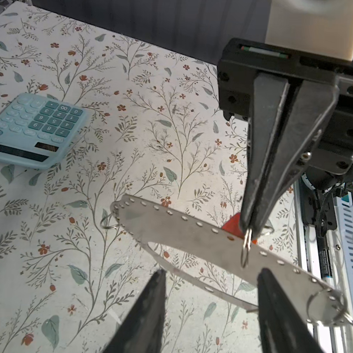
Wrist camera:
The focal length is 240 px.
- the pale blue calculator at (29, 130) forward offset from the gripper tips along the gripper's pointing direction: 305 millimeters
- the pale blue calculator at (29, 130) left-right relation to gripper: Left
